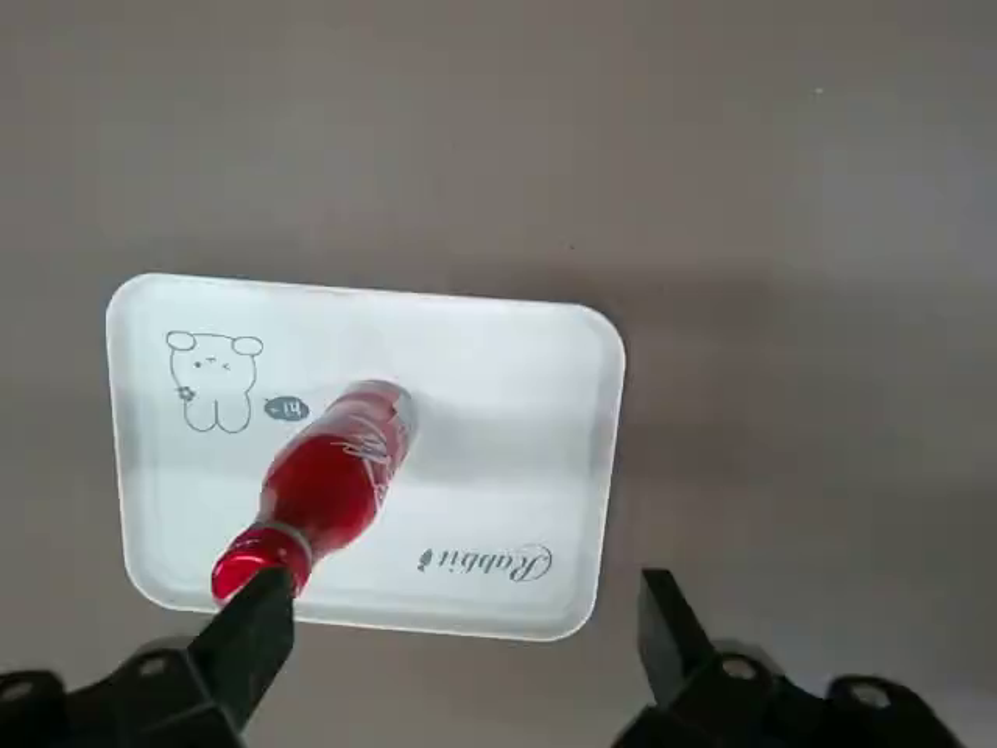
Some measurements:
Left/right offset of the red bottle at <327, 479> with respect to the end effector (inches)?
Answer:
Just about 2.5 inches to the left.
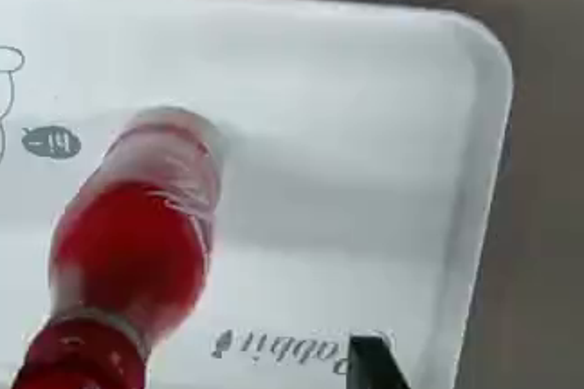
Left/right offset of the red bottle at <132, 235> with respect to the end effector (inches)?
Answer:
Just about 0.4 inches to the left.
